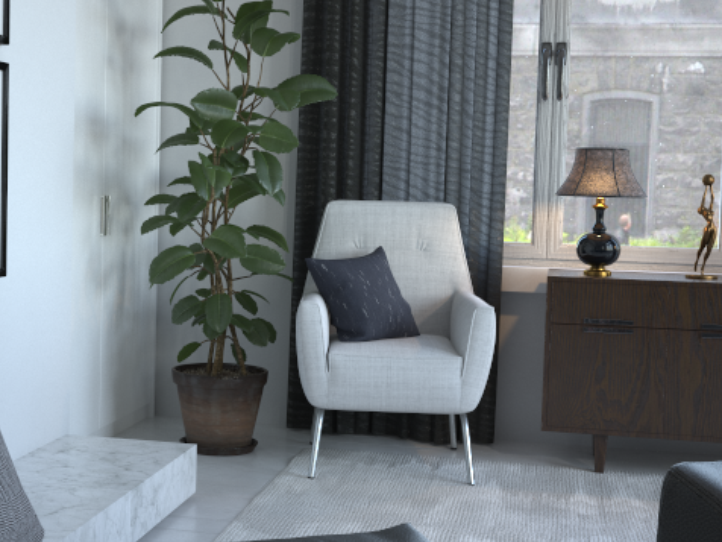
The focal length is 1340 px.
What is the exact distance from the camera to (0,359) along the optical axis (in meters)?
3.28

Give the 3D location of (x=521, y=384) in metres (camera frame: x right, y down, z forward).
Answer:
(0.55, 0.39, 4.75)

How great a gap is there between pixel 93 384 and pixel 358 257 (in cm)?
95

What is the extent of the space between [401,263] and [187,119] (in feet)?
3.29

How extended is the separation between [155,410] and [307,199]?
39.0 inches

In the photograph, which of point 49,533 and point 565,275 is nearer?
point 49,533

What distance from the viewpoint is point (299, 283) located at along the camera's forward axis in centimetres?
473

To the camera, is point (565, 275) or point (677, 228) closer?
point (565, 275)

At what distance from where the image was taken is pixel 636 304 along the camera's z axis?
4.19m

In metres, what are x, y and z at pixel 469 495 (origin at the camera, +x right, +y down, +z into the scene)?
(0.30, 0.64, 3.89)

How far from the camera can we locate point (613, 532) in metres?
3.54

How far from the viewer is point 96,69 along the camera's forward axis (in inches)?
165

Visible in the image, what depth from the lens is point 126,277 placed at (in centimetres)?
457

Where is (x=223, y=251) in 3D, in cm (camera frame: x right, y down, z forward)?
(-41, -6, 396)

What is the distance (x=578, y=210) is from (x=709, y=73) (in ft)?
2.01

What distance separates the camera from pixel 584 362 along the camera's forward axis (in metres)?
4.23

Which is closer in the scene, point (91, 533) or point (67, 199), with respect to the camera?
point (91, 533)

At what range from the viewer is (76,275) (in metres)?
4.08

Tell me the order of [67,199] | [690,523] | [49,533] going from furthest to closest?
[67,199]
[49,533]
[690,523]

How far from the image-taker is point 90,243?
165 inches

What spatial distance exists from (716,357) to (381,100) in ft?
4.53

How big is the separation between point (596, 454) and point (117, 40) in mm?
2025

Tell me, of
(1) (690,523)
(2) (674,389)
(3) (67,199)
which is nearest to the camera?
(1) (690,523)
